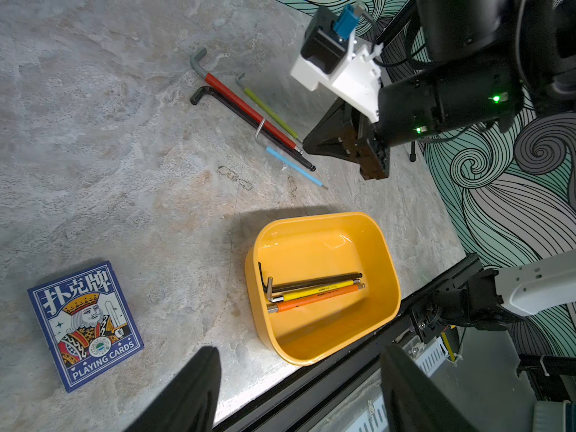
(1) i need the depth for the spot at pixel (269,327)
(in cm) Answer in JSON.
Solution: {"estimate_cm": 26.9}
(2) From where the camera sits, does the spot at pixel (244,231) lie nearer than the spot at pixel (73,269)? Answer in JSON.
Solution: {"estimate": false}
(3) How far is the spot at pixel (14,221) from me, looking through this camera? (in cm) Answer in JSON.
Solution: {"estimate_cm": 24.5}
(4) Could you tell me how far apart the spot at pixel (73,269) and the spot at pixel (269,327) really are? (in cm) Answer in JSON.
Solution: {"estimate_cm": 20.6}
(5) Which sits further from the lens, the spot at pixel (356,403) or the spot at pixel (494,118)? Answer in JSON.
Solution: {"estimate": "spot at pixel (356,403)"}
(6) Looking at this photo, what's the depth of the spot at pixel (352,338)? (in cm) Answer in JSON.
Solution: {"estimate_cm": 31.9}
